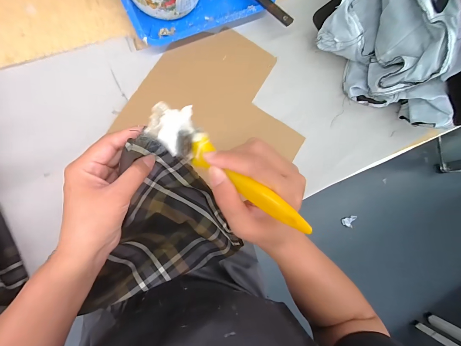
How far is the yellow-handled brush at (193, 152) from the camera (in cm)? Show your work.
Edge pixels: (154, 105), (309, 234)
Physical size across the line of sight ≈ 17.4 cm
Size in pixels = √((309 − 154)² + (234 − 105)²) = 202 px
Focal length ≈ 240 px
Distance from the camera = focal length × physical size / size in pixels = 240 × 17.4 / 202 = 20.7 cm
